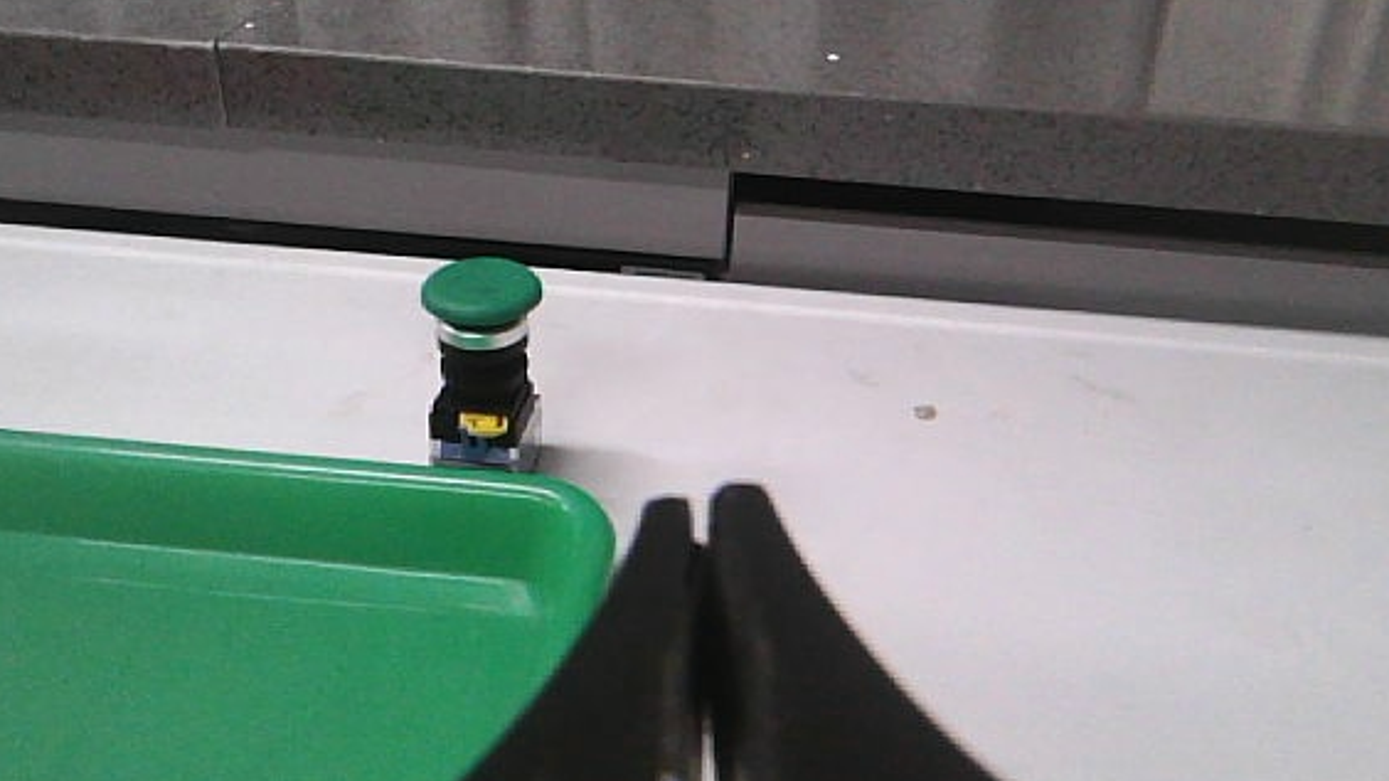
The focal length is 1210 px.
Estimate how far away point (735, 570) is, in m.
0.095
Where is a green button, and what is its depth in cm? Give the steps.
Position in the image: (486, 291)
Opposite edges: (422, 293), (540, 293)
Size in pixels = 540 - 422 = 118 px
Physical size ~ 3.7 cm
Distance = focal length * physical size / size in pixels = 1210 * 3.7 / 118 = 37.9 cm
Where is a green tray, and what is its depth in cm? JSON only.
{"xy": [195, 656], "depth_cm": 33.9}
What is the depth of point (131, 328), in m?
0.498
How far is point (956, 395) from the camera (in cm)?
48.0
